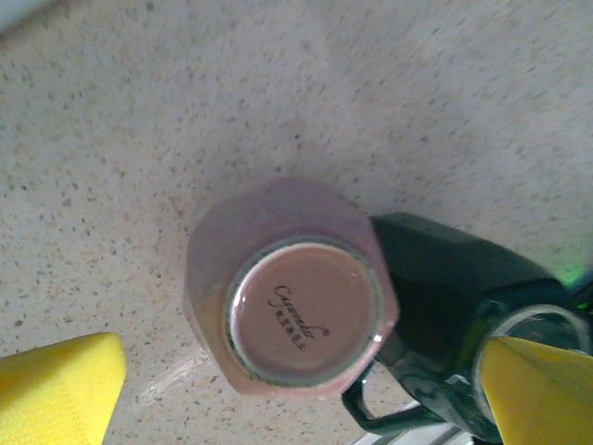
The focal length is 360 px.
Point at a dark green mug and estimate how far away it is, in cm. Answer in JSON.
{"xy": [466, 291], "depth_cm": 12.6}
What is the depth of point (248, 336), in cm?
10.2
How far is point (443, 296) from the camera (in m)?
0.13
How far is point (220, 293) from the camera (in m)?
0.10
